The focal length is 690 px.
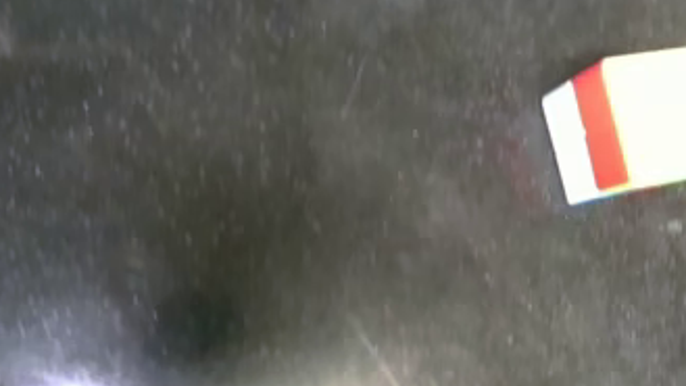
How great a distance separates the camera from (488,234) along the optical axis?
11.50 inches

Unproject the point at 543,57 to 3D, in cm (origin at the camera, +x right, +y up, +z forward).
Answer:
(9.2, 6.2, 31.3)

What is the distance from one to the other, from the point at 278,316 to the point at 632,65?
173 mm

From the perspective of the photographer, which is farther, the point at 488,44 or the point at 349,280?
the point at 488,44

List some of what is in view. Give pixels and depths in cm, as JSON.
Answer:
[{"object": "mat", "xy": [232, 88], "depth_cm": 28.3}, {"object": "cube", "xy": [641, 124], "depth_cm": 26.7}]

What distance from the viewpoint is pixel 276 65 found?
0.945ft

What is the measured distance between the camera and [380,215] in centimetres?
28.5

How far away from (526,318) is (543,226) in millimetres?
41

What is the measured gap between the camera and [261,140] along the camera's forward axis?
28.1 centimetres

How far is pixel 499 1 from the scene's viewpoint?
31.3 cm

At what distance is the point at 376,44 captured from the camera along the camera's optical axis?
29.8cm

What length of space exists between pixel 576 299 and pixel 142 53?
0.210 meters

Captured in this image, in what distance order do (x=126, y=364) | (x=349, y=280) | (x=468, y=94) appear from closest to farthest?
(x=126, y=364), (x=349, y=280), (x=468, y=94)

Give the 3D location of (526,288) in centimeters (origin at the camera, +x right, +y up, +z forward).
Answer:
(8.0, -4.2, 29.1)

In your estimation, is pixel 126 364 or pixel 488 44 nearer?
pixel 126 364

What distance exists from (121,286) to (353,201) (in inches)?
3.79

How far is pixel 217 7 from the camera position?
0.945ft

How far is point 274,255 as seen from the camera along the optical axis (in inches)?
10.78
